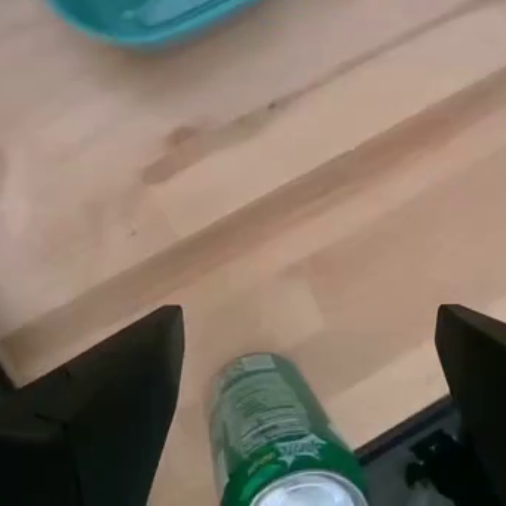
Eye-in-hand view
To face the green can near (275, 439) head-on, the hand should translate 0.5 cm left and 9.8 cm down.
Seen from the camera, the green can near (275, 439) lies at a depth of 21.1 cm.
